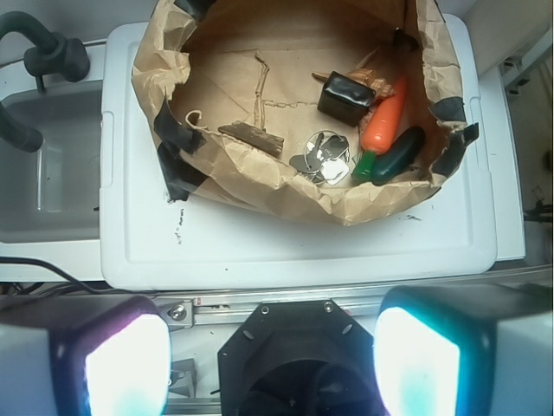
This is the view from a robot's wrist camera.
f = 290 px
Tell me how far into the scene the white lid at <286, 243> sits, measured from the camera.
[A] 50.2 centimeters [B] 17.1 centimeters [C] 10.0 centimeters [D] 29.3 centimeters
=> D
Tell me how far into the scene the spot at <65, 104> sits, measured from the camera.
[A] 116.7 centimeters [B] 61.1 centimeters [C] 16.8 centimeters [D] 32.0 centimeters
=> D
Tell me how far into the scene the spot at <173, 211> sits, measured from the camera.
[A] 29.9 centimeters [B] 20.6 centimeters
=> A
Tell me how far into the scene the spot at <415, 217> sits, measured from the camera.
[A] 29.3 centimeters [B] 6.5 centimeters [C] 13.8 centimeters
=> A
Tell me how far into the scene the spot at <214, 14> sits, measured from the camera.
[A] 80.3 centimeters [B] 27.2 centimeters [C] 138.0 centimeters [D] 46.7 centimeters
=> B
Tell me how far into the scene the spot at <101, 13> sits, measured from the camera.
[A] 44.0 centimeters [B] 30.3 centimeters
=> B
